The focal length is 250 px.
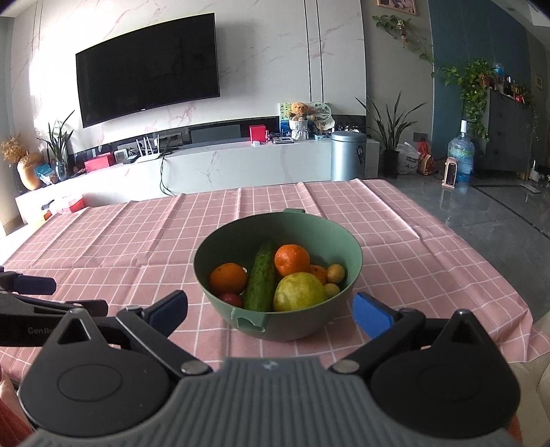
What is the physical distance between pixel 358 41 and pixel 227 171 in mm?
1560

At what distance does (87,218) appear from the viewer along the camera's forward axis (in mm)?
627

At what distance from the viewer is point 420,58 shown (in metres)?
1.68

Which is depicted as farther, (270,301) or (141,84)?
(141,84)

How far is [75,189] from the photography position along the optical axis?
5.545ft

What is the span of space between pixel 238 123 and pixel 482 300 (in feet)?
6.57

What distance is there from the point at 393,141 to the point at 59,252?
87.77 inches

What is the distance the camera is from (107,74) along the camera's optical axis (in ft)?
4.67

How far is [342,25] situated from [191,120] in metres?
1.48

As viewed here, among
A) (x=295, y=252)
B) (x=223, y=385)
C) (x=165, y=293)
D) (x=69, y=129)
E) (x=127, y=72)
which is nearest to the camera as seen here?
(x=223, y=385)

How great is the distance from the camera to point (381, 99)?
187.6 centimetres

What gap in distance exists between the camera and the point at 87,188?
170.5cm

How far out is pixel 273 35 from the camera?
155.6cm

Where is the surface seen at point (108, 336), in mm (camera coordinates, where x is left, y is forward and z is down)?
(58, 73, 37)

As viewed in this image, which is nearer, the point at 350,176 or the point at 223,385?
the point at 223,385

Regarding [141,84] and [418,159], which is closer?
[141,84]

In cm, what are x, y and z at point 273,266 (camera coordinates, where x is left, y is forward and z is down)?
(-0.3, 32.8, 4.4)

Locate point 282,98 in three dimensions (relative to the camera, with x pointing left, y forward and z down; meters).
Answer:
(-0.085, 1.827, -1.041)

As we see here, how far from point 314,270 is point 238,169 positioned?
1.60 m

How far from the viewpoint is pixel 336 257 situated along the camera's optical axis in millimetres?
342

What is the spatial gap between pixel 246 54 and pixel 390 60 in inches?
48.94

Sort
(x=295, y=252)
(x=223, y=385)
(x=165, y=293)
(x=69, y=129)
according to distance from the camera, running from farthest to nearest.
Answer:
(x=69, y=129) → (x=165, y=293) → (x=295, y=252) → (x=223, y=385)

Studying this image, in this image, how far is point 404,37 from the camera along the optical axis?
5.154 feet
